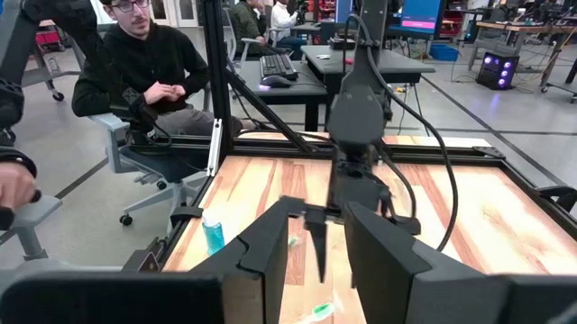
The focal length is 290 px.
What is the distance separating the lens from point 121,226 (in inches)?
72.26

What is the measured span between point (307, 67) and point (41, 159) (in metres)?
2.589

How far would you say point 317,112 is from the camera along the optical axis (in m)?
1.245

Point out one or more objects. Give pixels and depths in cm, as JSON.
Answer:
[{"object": "person", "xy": [153, 90], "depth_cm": 139.4}]

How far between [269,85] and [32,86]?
5.166 m

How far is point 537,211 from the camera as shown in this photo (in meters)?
0.607

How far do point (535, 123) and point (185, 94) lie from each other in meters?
3.898

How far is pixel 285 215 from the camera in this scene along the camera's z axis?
9.1cm

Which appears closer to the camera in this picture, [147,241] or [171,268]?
[171,268]

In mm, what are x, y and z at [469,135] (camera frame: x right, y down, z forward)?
(1928, -298, 3112)

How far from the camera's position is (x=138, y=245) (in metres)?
1.689

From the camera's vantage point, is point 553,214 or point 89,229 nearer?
point 553,214

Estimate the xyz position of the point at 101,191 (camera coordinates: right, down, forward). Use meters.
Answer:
(-1.386, 0.207, 2.158)

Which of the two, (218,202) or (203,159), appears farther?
(203,159)

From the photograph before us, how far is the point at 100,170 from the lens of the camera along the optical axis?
2.413m

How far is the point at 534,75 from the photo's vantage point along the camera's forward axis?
5099mm

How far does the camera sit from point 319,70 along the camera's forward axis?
1249 millimetres

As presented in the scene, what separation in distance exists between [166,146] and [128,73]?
0.791 metres
